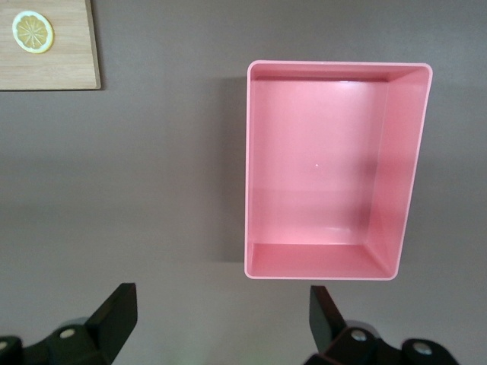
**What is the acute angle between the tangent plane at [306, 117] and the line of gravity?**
90°

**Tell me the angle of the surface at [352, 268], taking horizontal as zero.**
88°

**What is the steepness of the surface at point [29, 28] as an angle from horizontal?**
0°

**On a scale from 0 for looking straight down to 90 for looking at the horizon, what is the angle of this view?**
16°

